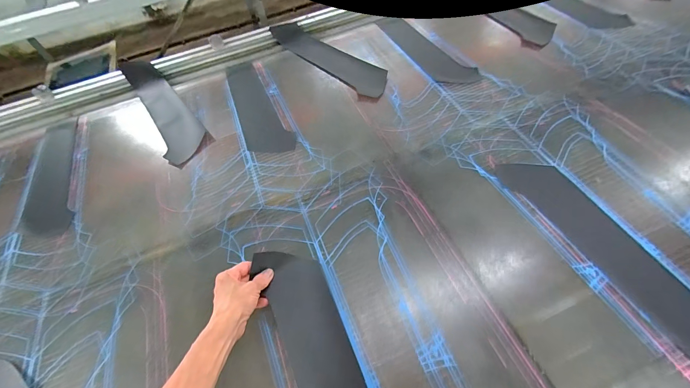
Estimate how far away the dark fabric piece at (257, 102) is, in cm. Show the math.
Edge pixels: (247, 63), (274, 153)
True size: about 25.3 cm
Size in the image = sqrt((274 - 247)^2 + (153 - 63)^2) = 94 px
Focal length: about 310 px
Distance = focal length * true size / size in the image = 310 * 25.3 / 94 = 83.4 cm
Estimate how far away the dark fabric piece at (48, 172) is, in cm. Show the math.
Edge pixels: (50, 127), (47, 235)
True size: about 26.3 cm
Size in the image = sqrt((50 - 47)^2 + (235 - 127)^2) = 108 px
Distance = focal length * true size / size in the image = 310 * 26.3 / 108 = 75.5 cm
